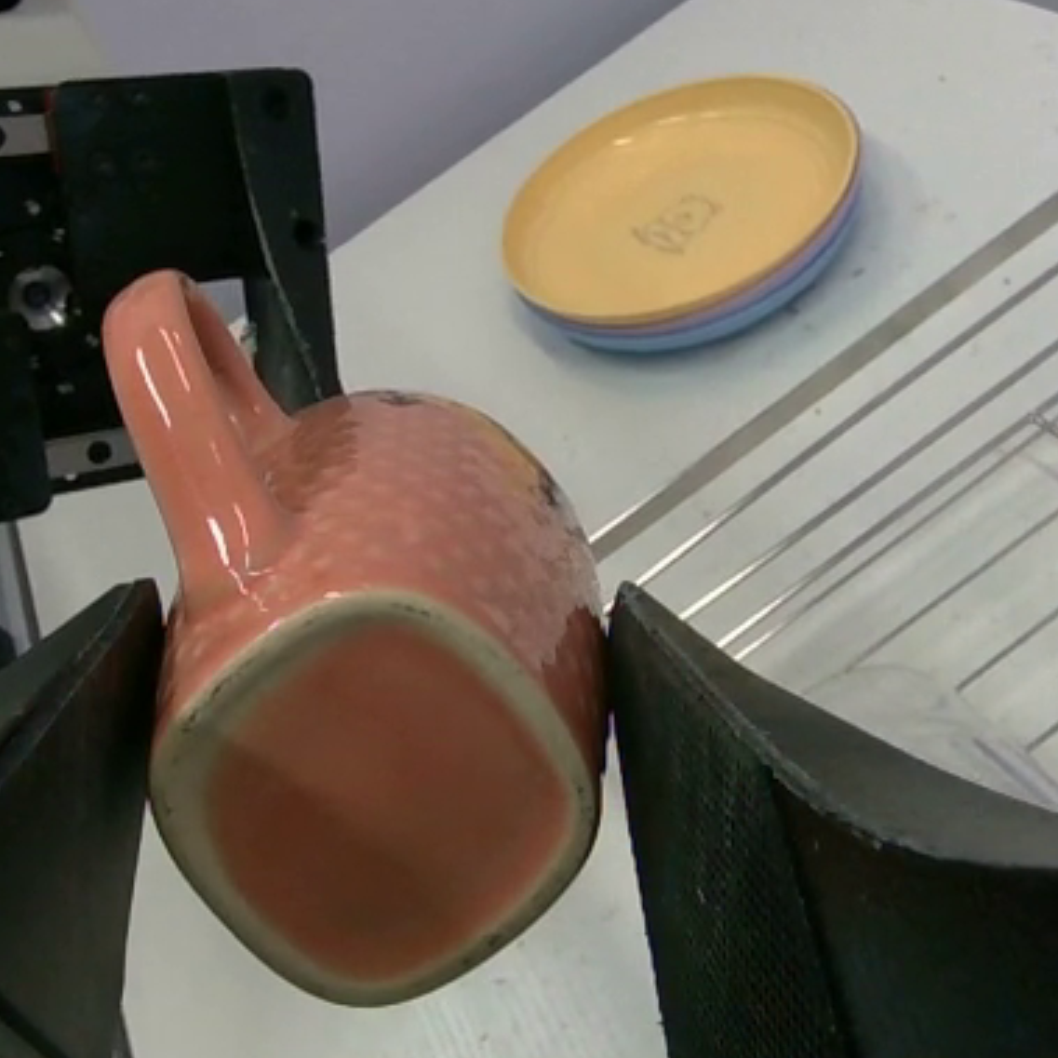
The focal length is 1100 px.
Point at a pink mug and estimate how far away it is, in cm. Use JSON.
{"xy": [378, 746], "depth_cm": 11.5}
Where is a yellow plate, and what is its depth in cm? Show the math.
Location: (682, 199)
Edge pixels: (509, 270), (859, 130)
Span in pixels = sqrt((859 - 509)**2 + (270 - 130)**2) = 377 px
True span ~ 19.6 cm
Distance = focal length * true span / span in pixels = 1100 * 19.6 / 377 = 57.2 cm
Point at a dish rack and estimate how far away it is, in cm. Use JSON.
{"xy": [992, 551], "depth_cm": 44.2}
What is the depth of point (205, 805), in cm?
11.5
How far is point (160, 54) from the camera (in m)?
0.709
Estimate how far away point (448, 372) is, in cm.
65.6
